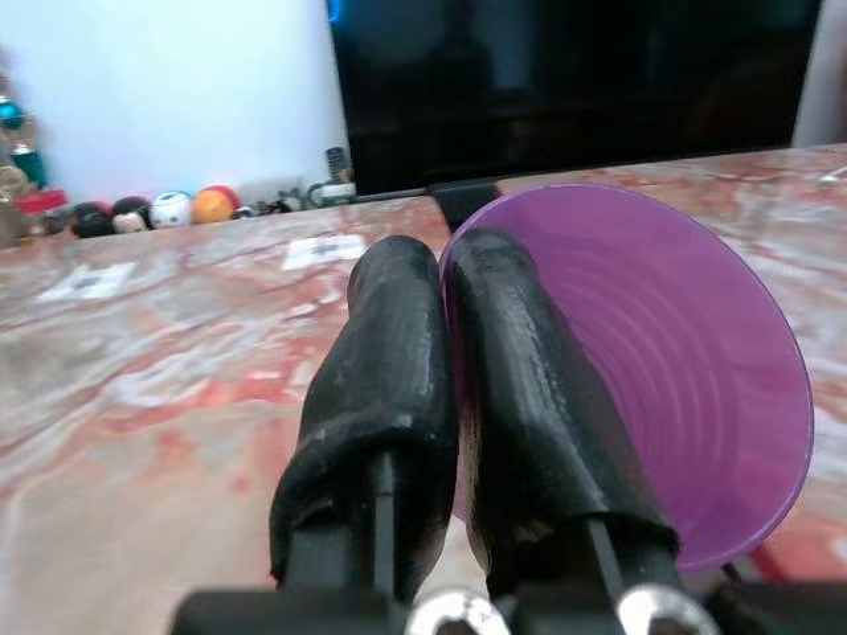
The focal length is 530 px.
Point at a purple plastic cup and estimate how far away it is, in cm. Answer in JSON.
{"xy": [686, 336], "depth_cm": 12.7}
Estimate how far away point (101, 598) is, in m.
0.255
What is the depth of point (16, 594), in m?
0.262
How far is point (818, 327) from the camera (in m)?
0.385
